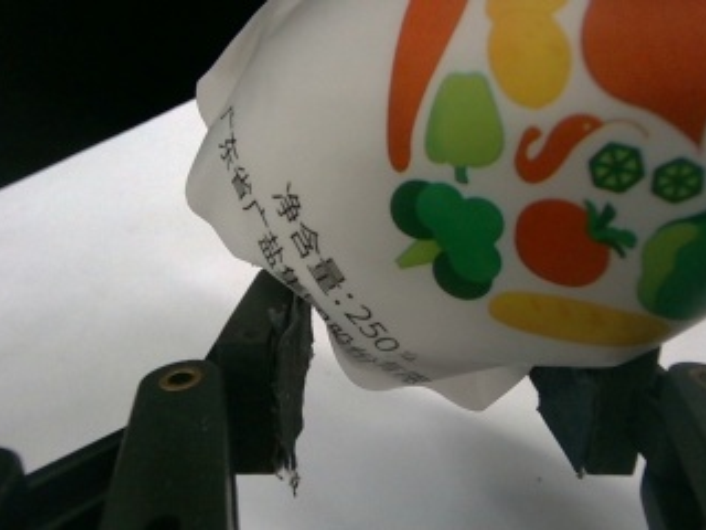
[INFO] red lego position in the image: no red lego in view
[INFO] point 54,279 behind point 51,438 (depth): 8cm
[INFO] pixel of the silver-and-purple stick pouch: not in view
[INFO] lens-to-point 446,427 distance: 15cm
